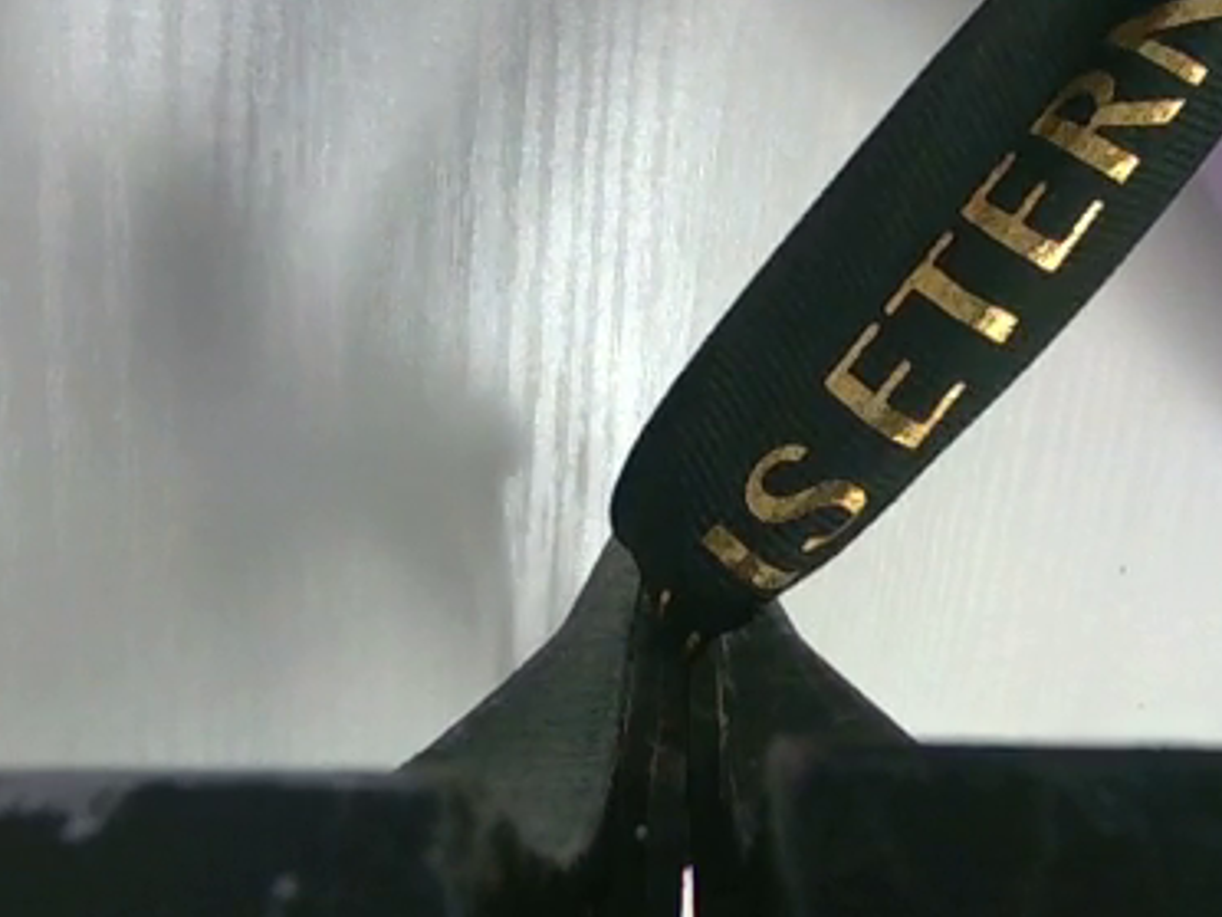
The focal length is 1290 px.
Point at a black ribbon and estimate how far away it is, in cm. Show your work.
Location: (1069, 169)
Edge pixels: (987, 4), (1191, 174)
Size in the image = sqrt((1191 - 987)^2 + (174 - 4)^2) = 266 px
True size ≈ 2.0 cm
Depth = focal length * true size / size in the image = 1290 * 2.0 / 266 = 9.7 cm
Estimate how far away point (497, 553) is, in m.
0.17
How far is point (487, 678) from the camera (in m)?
0.17
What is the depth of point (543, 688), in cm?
9.5
